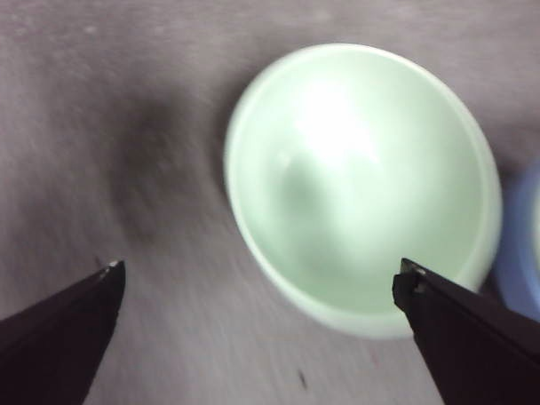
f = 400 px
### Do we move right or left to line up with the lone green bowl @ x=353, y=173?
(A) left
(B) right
B

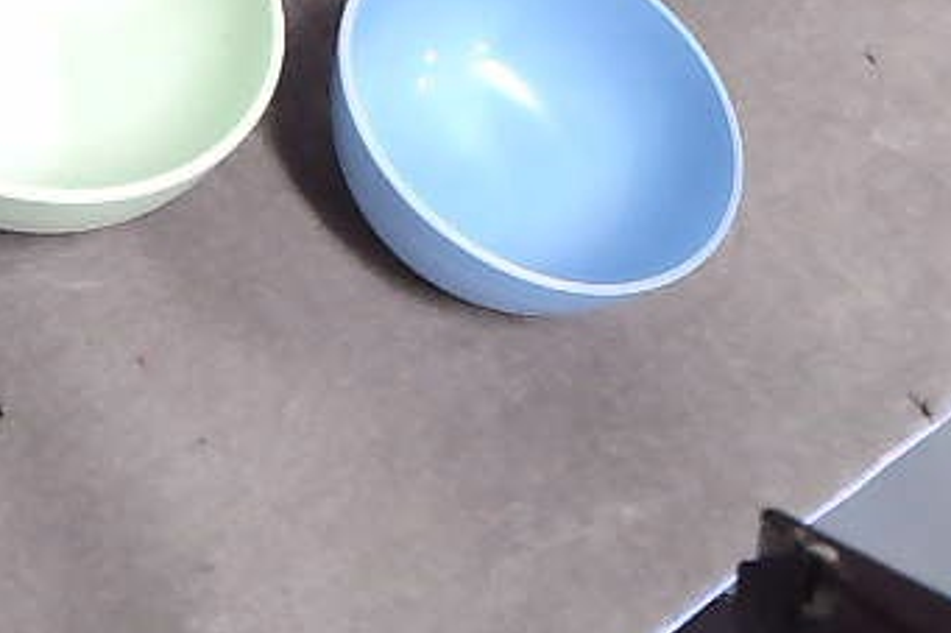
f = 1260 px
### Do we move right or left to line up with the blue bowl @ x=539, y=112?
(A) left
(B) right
B

